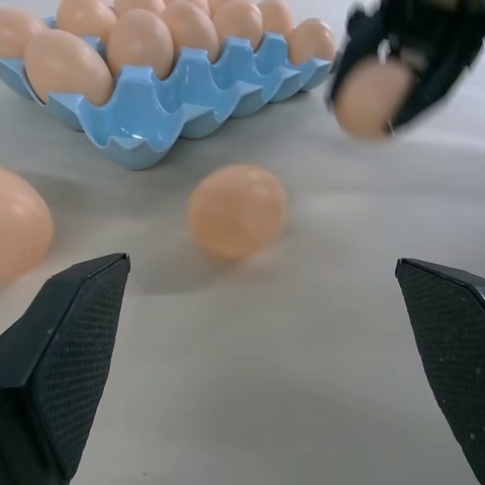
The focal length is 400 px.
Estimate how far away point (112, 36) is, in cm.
22.2
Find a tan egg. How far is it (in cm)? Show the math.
Pixel: (61, 63)
Edges: (25, 63), (108, 69)
Size in pixels = sqrt((108 - 25)^2 + (69 - 63)^2) = 83 px
Actual size ≈ 3.9 cm
Distance from the camera = focal length * actual size / size in pixels = 400 * 3.9 / 83 = 18.8 cm
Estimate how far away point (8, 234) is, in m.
0.13
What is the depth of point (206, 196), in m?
0.16
